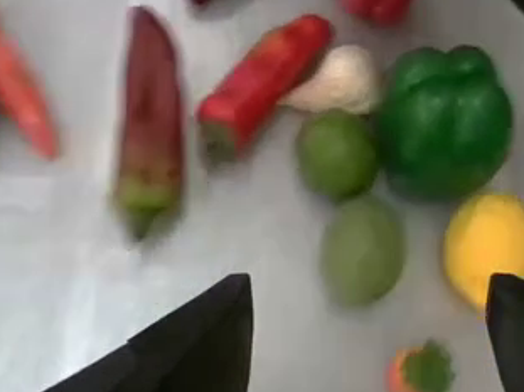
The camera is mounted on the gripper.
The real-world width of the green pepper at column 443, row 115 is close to 0.073 m.
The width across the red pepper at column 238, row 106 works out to 0.030 m.
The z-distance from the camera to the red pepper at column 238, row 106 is 0.305 m.
